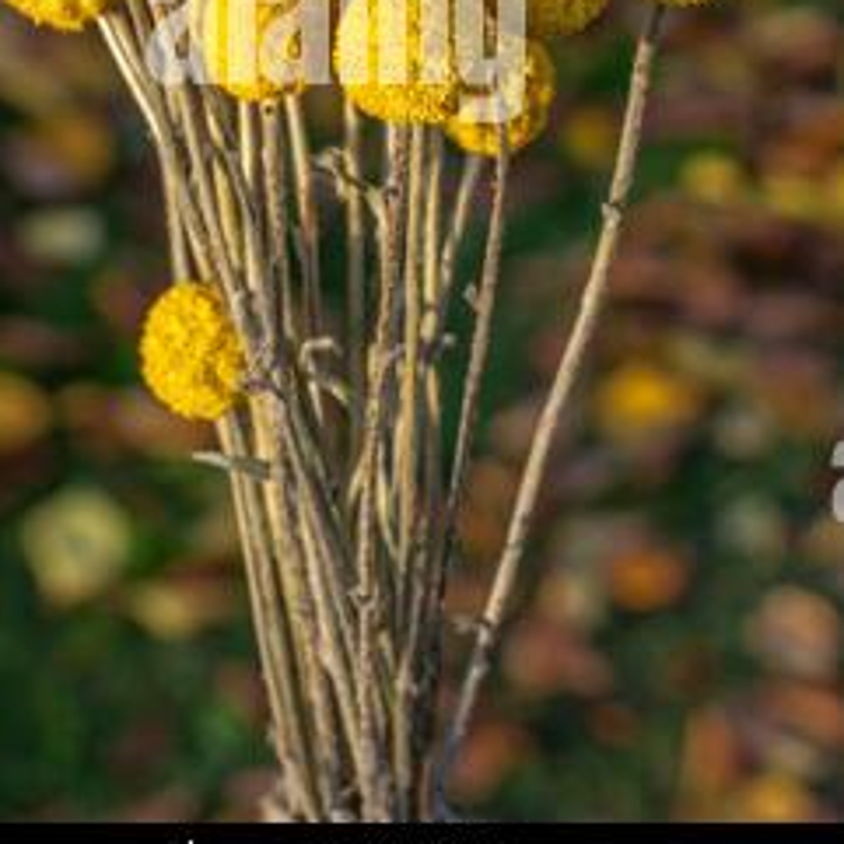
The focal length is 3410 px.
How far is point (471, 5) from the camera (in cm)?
65.7
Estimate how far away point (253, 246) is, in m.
0.703
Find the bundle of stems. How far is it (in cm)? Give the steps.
Position in the image: (355, 411)
Endpoints: (299, 96), (397, 817)
Span in pixels = √((397 - 299)² + (817 - 96)²) = 728 px
Physical span ≈ 15.7 cm
Distance from the camera = focal length × physical span / span in pixels = 3410 × 15.7 / 728 = 73.5 cm
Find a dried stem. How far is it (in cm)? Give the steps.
Position in the image: (558, 400)
Endpoints: (439, 786), (656, 8)
Span in pixels = √((656 - 439)² + (786 - 8)²) = 808 px
Physical span ≈ 17.8 cm
Distance from the camera = focal length × physical span / span in pixels = 3410 × 17.8 / 808 = 75.1 cm
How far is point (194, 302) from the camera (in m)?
0.721
